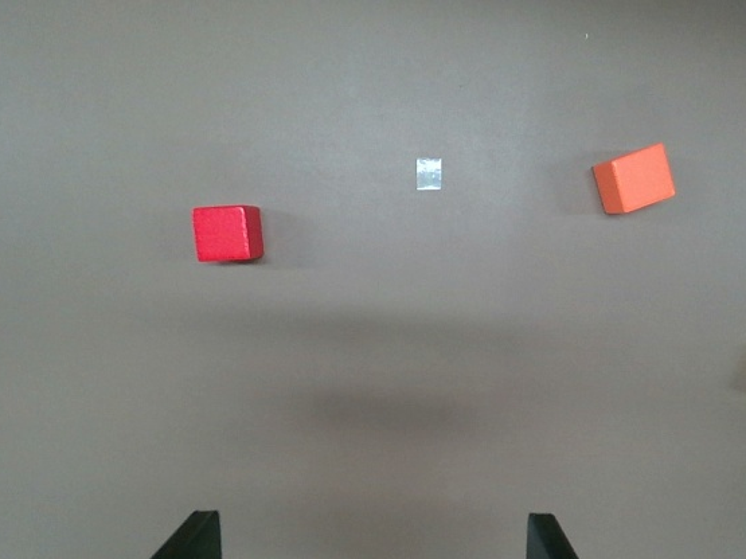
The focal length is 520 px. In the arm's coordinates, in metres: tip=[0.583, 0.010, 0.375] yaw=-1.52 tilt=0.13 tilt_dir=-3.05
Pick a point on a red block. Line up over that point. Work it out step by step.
Red block: at (226, 229)
Where the gripper would land: (396, 307)
Gap right in the picture ≈ -0.152 m
Gap up in the picture ≈ 0.085 m
Picture right, in the arm's axes = (cos(yaw), sin(yaw)) = (cos(-1.52), sin(-1.52)) = (0.051, -0.999)
Picture up, in the arm's axes = (-sin(yaw), cos(yaw)) = (0.999, 0.051)
Move = gap right × picture right + gap up × picture up = -0.152 × (0.051, -0.999) + 0.085 × (0.999, 0.051) = (0.077, 0.156) m
New position = tip + move = (0.583, 0.010) + (0.077, 0.156) = (0.660, 0.166) m
Distance to move = √(0.077² + 0.156²) = 0.174 m
Lined up to begin with (within 0.02 m)? 0.174 ≥ 0.02, so no
